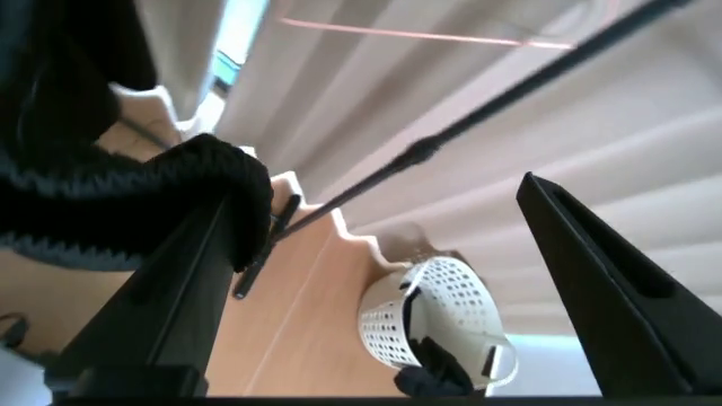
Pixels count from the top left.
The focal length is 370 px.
- Order point (510, 25) and point (314, 246) by distance to the camera: which is closest? Answer in a sentence.
- In this photo, of point (510, 25) and point (314, 246), the one closer to the camera is point (510, 25).
- Point (527, 263) is how far from the camera? Round it. Answer in a sentence.
- Point (527, 263) is at a depth of 107 cm.
- Which object has the greater depth, point (311, 350) or point (680, 202)? Answer in a sentence.
- Of point (311, 350) and point (680, 202), the more remote from the camera is point (311, 350).
